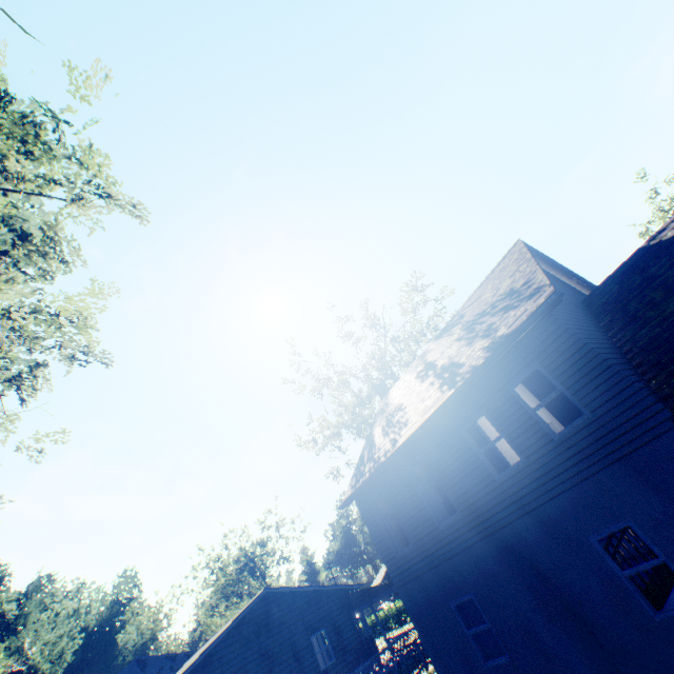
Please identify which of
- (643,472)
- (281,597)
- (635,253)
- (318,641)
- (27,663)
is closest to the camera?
(643,472)

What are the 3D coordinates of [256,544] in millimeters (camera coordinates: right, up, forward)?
(-13313, -34370, 55688)

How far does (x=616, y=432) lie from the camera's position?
23.9 feet

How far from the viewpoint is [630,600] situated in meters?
7.05

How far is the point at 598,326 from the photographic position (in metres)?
10.1

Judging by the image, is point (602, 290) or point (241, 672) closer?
point (602, 290)

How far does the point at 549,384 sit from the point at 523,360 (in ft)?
2.85

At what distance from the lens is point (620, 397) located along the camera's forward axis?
23.8 feet

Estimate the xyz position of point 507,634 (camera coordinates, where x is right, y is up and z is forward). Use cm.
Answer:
(453, -792, 898)

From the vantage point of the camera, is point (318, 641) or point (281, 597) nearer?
point (281, 597)

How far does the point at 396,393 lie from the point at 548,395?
9.39 meters

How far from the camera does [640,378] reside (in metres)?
7.64

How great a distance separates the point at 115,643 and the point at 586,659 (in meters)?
105

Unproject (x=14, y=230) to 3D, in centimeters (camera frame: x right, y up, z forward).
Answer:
(-1473, 488, 1538)

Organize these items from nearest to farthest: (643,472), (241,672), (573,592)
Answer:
(643,472), (573,592), (241,672)

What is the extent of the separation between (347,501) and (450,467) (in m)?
5.11

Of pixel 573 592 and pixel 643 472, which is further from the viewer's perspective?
pixel 573 592

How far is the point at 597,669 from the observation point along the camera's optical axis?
24.5ft

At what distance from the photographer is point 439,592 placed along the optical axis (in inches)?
418

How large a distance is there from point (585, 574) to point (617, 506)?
1.86 meters

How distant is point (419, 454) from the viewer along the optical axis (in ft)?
37.1

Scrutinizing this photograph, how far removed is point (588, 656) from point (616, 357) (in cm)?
681

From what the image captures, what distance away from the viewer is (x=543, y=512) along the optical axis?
8.36 meters
